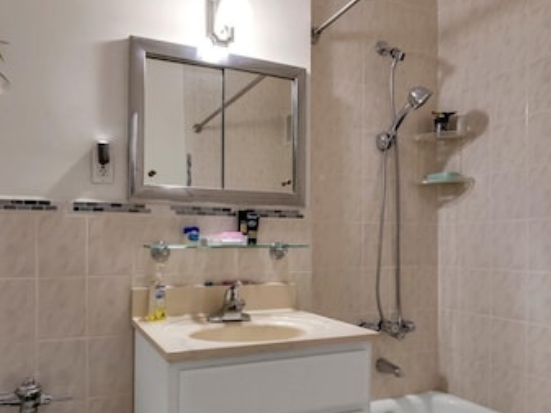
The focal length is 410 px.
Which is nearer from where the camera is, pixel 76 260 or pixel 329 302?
pixel 76 260

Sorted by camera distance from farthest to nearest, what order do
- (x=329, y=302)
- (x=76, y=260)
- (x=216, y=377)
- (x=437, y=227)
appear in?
(x=437, y=227) → (x=329, y=302) → (x=76, y=260) → (x=216, y=377)

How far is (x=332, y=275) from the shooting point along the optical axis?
1.88 meters

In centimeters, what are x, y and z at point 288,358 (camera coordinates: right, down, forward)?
(3, 44, 116)

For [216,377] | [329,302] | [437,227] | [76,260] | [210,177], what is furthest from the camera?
[437,227]

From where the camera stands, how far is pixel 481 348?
1964 mm

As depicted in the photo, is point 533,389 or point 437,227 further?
point 437,227

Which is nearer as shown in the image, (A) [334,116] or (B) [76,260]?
(B) [76,260]

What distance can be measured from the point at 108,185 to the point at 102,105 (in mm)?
280

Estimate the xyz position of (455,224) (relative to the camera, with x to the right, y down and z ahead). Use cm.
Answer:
(85, 10, 212)

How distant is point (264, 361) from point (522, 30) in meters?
1.75

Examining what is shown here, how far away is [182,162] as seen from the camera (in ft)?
4.89

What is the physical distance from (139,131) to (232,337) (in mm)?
795

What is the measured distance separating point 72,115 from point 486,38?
1828 mm

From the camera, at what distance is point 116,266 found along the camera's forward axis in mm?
1363

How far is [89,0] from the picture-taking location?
1391 mm

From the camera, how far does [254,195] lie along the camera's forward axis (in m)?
1.61

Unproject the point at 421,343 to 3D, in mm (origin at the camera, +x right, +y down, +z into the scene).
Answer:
(698, 689, 2097)

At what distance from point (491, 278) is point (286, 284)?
3.14 ft

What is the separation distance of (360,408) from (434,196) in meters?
1.23

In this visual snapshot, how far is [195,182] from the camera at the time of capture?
1.50 m

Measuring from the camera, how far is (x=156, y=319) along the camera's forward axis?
1378mm

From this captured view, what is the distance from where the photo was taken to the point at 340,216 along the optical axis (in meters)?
1.91
